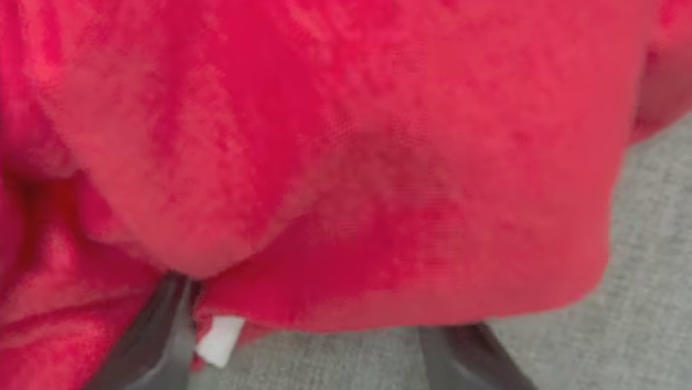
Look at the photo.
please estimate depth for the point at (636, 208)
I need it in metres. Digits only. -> 0.099
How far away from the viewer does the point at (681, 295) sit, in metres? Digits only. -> 0.100
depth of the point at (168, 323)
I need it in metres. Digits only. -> 0.081
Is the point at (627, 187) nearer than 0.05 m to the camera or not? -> no
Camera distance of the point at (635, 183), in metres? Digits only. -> 0.099
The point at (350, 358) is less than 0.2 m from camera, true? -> yes
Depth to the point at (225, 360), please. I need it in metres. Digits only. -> 0.093
